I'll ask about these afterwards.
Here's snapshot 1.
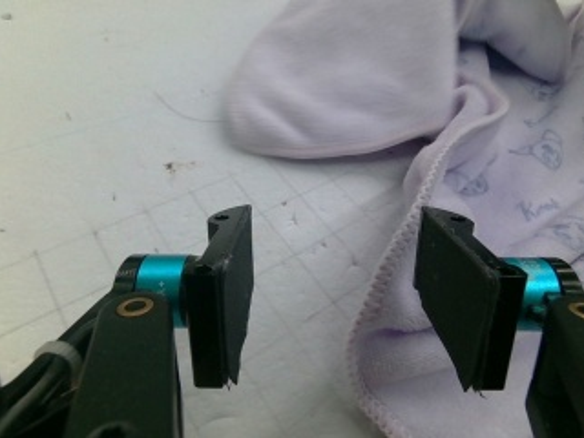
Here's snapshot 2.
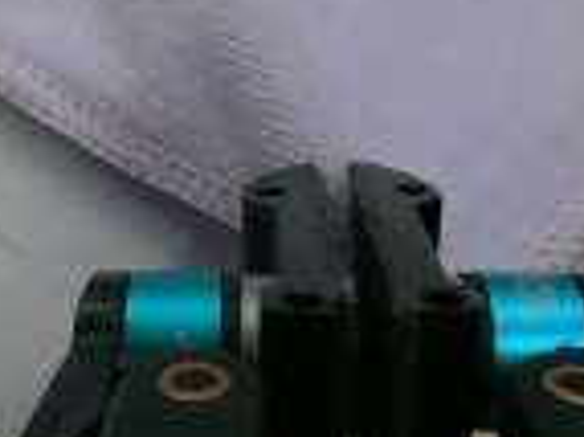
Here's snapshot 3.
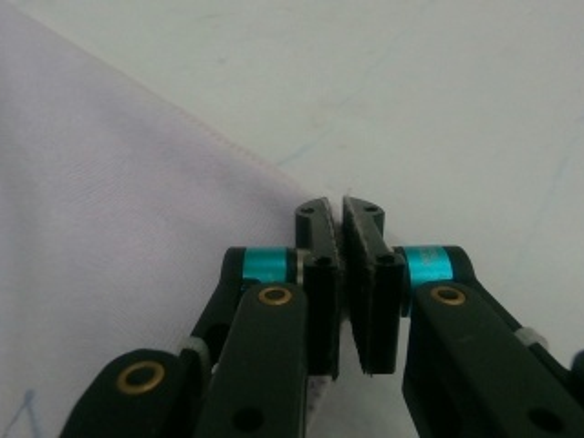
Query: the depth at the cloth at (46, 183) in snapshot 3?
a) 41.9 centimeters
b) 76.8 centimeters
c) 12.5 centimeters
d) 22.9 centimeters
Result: c)
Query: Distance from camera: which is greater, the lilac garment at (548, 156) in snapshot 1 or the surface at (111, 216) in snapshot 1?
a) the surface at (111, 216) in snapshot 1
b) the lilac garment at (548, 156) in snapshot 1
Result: b)
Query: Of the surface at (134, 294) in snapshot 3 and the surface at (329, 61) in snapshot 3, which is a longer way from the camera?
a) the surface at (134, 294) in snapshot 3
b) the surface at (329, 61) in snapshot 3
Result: b)
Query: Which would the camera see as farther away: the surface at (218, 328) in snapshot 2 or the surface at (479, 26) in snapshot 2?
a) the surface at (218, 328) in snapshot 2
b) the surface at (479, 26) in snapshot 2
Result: b)
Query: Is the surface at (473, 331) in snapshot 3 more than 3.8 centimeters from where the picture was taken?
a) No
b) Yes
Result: b)
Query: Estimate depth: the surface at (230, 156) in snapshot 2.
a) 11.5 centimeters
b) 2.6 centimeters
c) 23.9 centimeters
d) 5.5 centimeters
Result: a)
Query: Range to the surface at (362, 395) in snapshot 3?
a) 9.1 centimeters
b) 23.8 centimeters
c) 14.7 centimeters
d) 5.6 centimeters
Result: a)
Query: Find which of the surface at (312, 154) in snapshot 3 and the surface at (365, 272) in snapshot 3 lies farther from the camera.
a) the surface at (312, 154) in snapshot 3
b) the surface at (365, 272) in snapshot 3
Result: a)
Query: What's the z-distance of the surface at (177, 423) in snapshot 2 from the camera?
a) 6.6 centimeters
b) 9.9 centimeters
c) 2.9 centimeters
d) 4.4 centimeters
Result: a)
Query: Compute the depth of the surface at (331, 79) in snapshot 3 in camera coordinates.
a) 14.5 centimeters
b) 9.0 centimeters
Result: a)
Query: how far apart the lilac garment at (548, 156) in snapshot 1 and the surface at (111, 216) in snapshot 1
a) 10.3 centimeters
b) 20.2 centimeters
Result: b)
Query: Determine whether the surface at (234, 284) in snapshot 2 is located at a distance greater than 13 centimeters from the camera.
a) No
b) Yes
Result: a)
